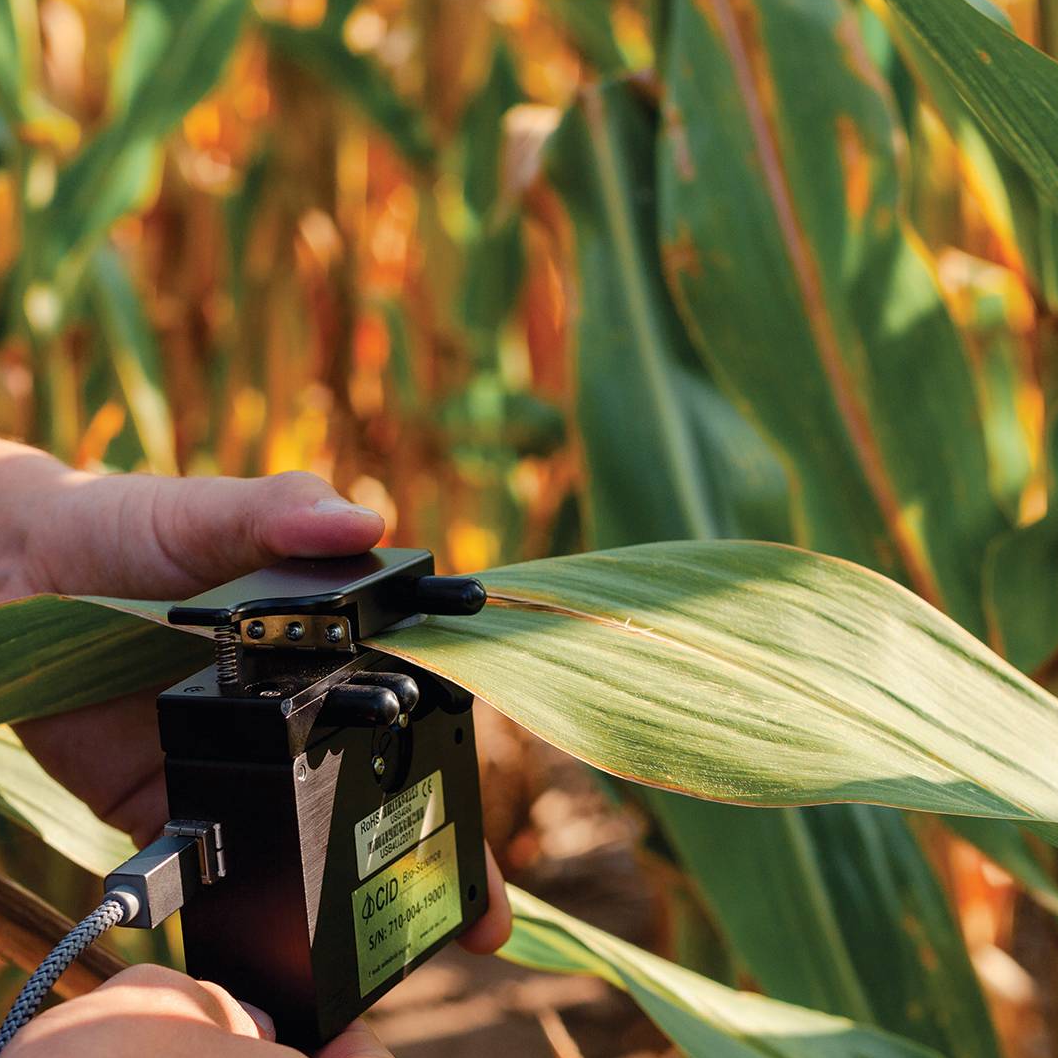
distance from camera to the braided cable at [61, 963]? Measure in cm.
46.7cm
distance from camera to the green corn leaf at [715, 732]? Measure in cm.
45.8cm
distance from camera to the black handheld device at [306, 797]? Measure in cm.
47.2cm
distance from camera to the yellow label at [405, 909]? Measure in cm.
52.0cm
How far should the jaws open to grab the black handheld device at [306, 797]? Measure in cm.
6.7cm
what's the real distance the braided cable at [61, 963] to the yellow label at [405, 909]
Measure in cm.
8.6cm
